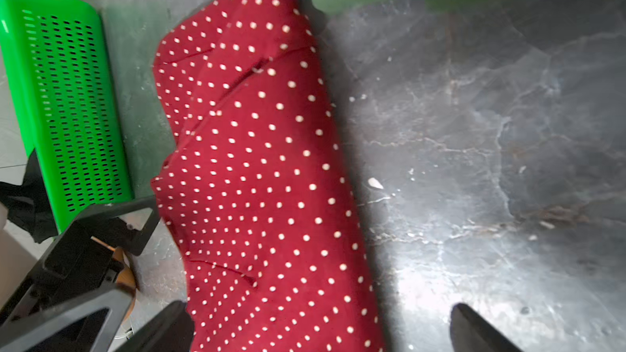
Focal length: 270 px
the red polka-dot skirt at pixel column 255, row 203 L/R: Left
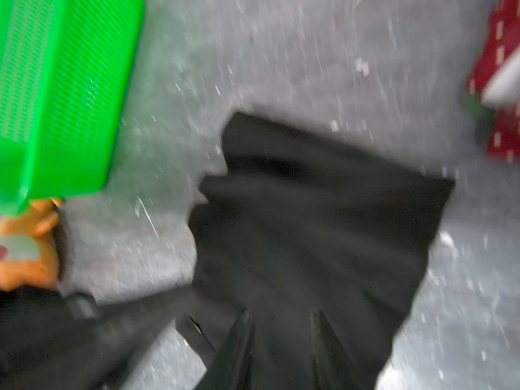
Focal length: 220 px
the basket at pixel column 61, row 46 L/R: Left
